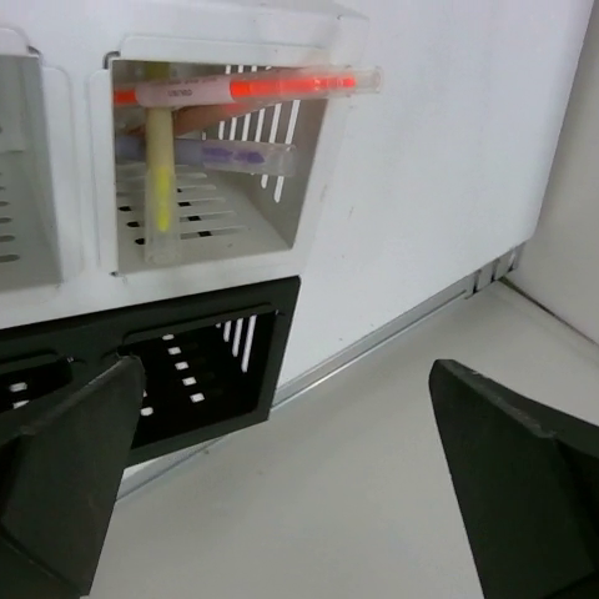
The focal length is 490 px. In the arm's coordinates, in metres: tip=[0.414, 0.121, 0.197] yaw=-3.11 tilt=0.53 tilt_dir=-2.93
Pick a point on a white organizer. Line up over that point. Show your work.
White organizer: at (11, 206)
Spot straight below the gripper: (198, 245)
Offset right in the image ≈ -0.060 m
Offset up in the image ≈ 0.010 m
Image right, in the arm's axes = (cos(yaw), sin(yaw)) = (cos(-3.11), sin(-3.11)) = (-1.000, -0.032)
Image up, in the arm's axes = (-sin(yaw), cos(yaw)) = (0.032, -1.000)
Move = offset right × image right + offset up × image up = -0.060 × (-1.000, -0.032) + 0.010 × (0.032, -1.000) = (0.060, -0.008) m
New position = tip + move = (0.414, 0.121) + (0.060, -0.008) = (0.474, 0.113) m
Length of the move = √(0.060² + (-0.008)²) = 0.061 m
Lined up to begin with (within 0.02 m)? 0.061 ≥ 0.02, so no
